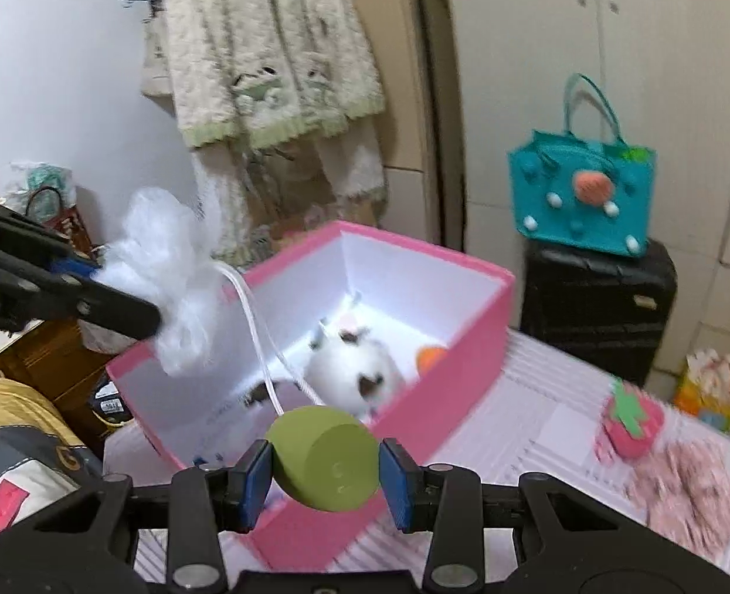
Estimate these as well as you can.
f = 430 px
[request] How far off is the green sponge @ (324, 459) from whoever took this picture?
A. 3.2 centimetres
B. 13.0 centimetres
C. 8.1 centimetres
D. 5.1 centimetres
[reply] B
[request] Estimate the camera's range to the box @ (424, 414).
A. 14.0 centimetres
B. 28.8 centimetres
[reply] B
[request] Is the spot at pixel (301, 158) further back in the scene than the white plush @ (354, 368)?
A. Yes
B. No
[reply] A
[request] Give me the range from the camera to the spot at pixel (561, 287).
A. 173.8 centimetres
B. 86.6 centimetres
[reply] B
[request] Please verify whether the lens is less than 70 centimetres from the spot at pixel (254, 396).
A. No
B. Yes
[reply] B
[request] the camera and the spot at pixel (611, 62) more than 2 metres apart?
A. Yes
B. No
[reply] B
